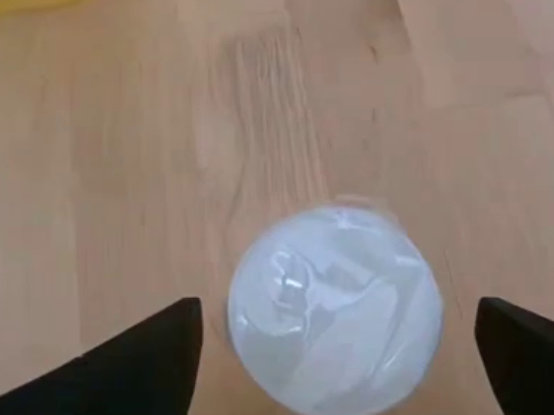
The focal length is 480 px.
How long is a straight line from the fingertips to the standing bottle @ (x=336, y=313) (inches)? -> 0.4
